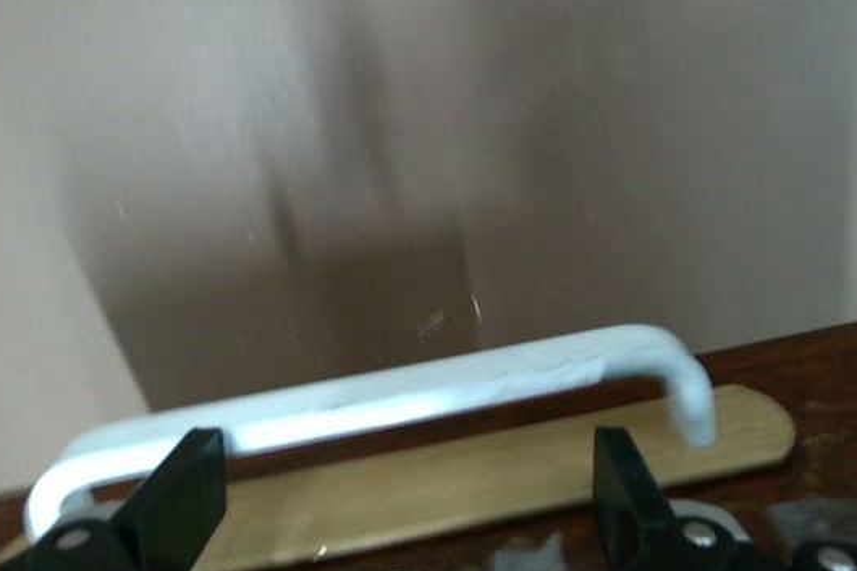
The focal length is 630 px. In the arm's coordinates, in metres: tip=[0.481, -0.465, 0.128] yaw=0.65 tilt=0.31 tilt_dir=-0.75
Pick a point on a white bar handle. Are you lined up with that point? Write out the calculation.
White bar handle: at (393, 401)
Where the gripper would land: (408, 231)
Offset right in the image ≈ -0.002 m
Offset up in the image ≈ 0.020 m, ignoring height (the point only appears below the landing spot because of the viewpoint)
Image right, in the arm's axes = (cos(yaw), sin(yaw)) = (cos(0.65), sin(0.65)) = (0.796, 0.605)
Image up, in the arm's axes = (-sin(yaw), cos(yaw)) = (-0.605, 0.796)
Move = offset right * image right + offset up * image up = -0.002 * (0.796, 0.605) + 0.020 * (-0.605, 0.796) = (-0.014, 0.015) m
Goal = tip + move = (0.481, -0.465) + (-0.014, 0.015) = (0.467, -0.450) m
Distance to move = sqrt((-0.014)^2 + 0.015^2) = 0.021 m
Lined up (within 0.02 m)? 0.021 >= 0.02, so no
